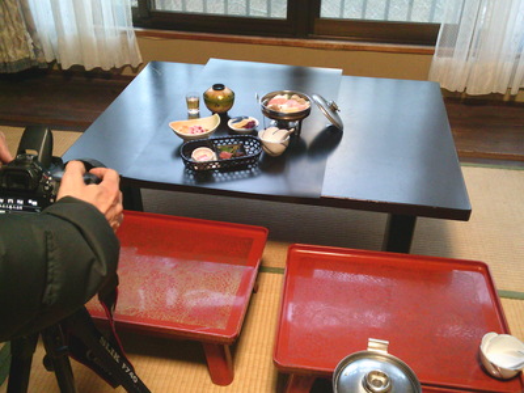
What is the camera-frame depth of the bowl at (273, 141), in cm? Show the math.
Edges: (258, 131), (292, 131)
Physical size across the view ~ 10.9 cm
Size in the image = 292 - 258 = 34 px
Focal length ~ 510 px
Depth = focal length * physical size / size in the image = 510 * 10.9 / 34 = 163.5 cm
